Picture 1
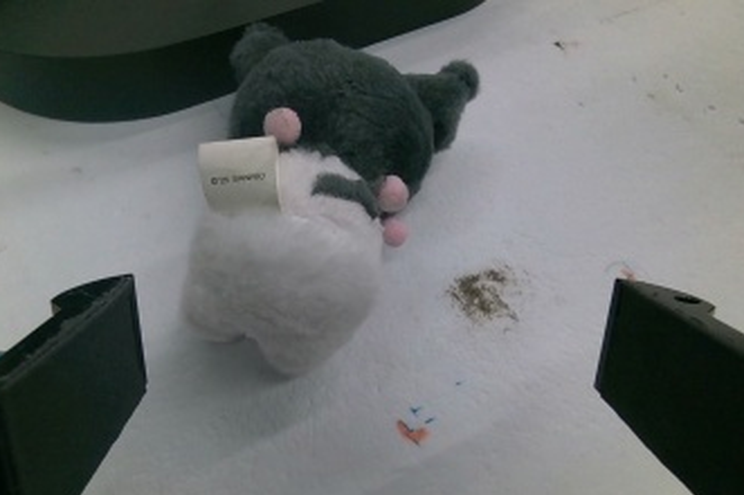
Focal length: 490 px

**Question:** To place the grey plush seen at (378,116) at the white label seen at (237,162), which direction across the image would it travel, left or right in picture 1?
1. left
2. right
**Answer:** 1

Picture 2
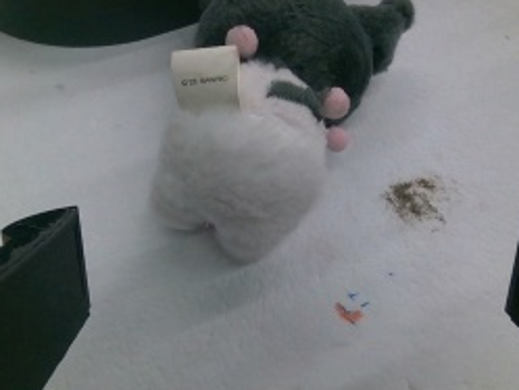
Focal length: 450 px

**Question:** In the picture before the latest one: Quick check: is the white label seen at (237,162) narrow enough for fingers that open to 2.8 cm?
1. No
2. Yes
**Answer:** 2

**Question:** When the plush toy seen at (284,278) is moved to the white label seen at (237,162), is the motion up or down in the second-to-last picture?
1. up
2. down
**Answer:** 1

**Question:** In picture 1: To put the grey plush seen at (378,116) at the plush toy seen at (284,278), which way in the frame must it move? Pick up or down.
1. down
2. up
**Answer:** 1

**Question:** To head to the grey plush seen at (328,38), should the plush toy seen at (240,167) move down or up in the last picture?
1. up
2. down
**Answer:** 1

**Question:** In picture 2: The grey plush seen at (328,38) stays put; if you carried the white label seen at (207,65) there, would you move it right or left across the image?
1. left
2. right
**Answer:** 2

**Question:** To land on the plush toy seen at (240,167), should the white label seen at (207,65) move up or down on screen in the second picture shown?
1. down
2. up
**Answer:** 1

